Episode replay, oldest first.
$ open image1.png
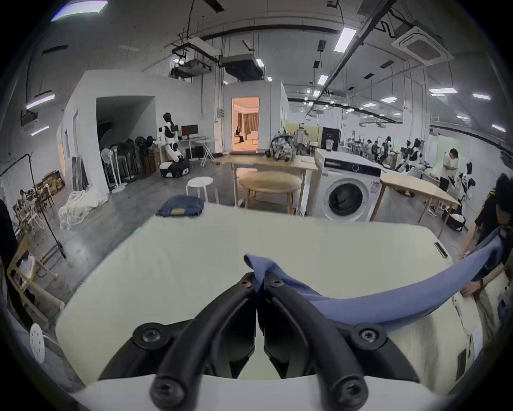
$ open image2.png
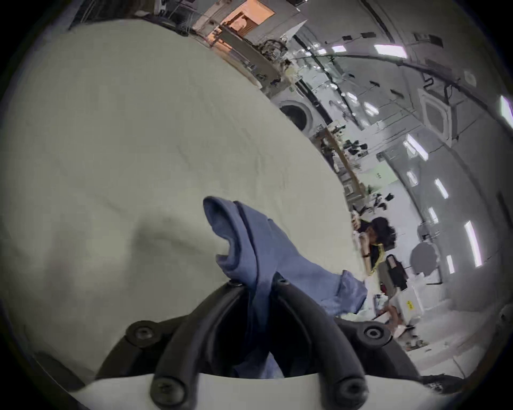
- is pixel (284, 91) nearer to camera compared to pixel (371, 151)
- Yes
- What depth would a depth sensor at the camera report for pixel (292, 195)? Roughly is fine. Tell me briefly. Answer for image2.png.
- The range from the camera to pixel (292, 195) is 0.4 m.
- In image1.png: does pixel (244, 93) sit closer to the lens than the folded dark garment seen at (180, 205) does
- No
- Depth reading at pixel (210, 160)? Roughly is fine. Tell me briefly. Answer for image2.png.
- Along the camera's viewing axis, pixel (210, 160) is 0.2 m out.
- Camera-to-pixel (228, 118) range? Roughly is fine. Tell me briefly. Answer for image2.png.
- Pixel (228, 118) appears at a camera distance of 0.3 m.
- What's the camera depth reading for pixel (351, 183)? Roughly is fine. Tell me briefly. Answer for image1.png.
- By my estimate, pixel (351, 183) is 1.2 m from the camera.
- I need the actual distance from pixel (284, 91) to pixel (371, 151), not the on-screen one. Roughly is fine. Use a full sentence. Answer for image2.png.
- Measured in 3D, the distance from pixel (284, 91) to pixel (371, 151) is 6.7 m.
